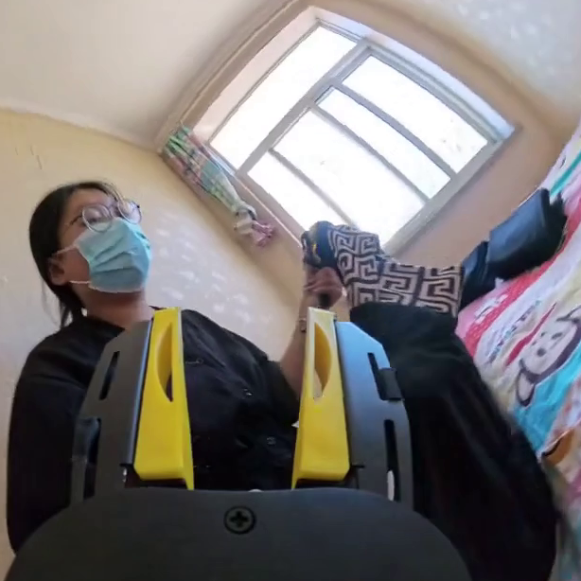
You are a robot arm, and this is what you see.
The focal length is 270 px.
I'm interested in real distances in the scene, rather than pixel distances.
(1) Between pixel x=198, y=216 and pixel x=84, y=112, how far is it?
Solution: 1.97 metres.
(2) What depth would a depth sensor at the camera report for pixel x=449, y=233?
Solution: 2.16 metres.
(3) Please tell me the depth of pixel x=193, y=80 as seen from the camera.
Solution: 2.80 metres.
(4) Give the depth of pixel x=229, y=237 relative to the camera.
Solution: 2.69 metres.
